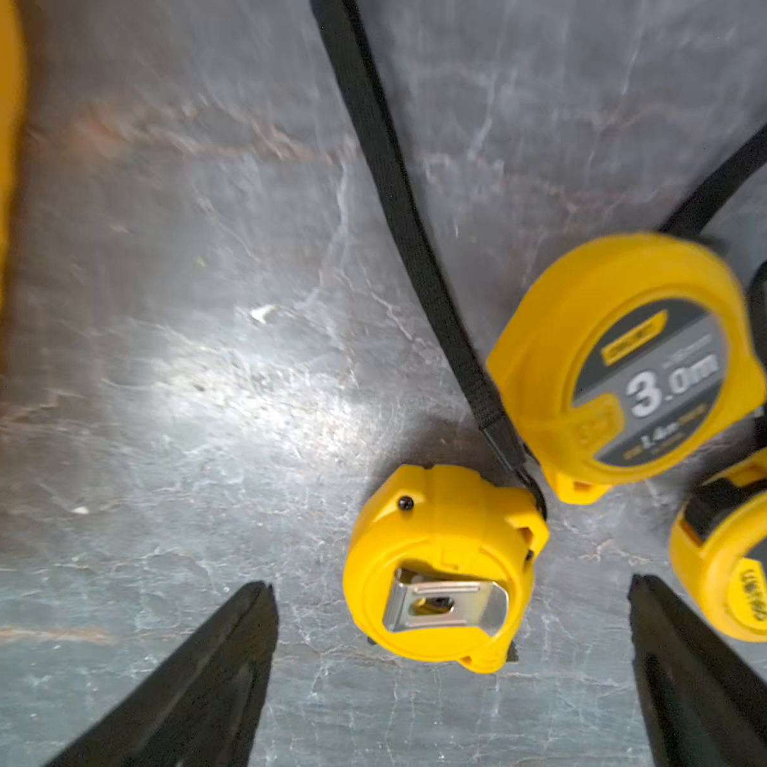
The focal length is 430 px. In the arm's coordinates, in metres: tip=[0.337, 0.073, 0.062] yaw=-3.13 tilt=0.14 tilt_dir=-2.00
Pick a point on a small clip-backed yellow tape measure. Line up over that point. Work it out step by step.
Small clip-backed yellow tape measure: pixel (442, 571)
Where the gripper would land: (446, 533)
Offset right in the picture ~ -0.001 m
Offset up in the picture ~ -0.013 m
Picture right, in the arm's axes = (cos(yaw), sin(yaw)) = (cos(-3.13), sin(-3.13)) = (-1.000, -0.012)
Picture up, in the arm's axes = (-sin(yaw), cos(yaw)) = (0.012, -1.000)
Move = offset right * picture right + offset up * picture up = -0.001 * (-1.000, -0.012) + (-0.013) * (0.012, -1.000) = (0.001, 0.013) m
New position = tip + move = (0.337, 0.073) + (0.001, 0.013) = (0.338, 0.086) m
Length of the move = sqrt(0.001**2 + 0.013**2) = 0.013 m
Lined up to begin with (within 0.02 m)? 0.013 < 0.02, so yes
